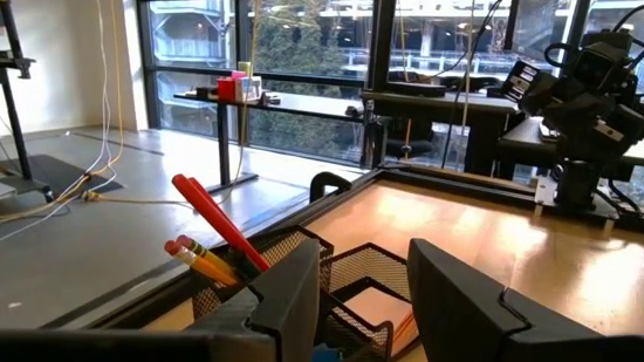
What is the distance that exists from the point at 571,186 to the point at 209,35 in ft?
14.046

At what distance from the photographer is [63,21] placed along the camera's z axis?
408.8 centimetres

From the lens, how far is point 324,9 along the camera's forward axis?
351.5 cm

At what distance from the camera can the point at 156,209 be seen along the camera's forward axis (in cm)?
268.8

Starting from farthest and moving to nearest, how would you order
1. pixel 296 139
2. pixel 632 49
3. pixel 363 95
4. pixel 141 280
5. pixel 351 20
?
1. pixel 296 139
2. pixel 351 20
3. pixel 632 49
4. pixel 141 280
5. pixel 363 95

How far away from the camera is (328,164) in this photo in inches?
151.37

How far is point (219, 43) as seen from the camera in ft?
13.776

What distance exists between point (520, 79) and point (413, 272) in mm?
568

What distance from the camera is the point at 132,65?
14.632ft

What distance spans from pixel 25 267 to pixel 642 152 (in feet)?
8.382

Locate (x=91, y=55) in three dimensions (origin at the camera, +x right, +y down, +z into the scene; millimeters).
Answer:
(-2602, -1415, 4340)

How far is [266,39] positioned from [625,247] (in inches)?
148.94

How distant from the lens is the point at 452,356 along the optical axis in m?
0.077

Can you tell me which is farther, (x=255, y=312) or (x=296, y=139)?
(x=296, y=139)

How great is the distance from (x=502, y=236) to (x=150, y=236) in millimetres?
2203

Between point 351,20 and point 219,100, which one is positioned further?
point 351,20

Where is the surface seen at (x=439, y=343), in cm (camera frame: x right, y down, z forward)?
(2.7, 3.7, 8.4)

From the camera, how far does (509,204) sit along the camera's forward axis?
687 mm

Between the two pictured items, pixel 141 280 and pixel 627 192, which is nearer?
pixel 627 192

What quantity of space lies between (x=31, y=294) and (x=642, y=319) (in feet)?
7.174

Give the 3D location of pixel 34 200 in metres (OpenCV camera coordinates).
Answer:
(-2.028, 0.142, 2.680)

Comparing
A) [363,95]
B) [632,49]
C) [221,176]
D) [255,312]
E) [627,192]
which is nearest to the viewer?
[255,312]

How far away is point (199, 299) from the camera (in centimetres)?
28.1
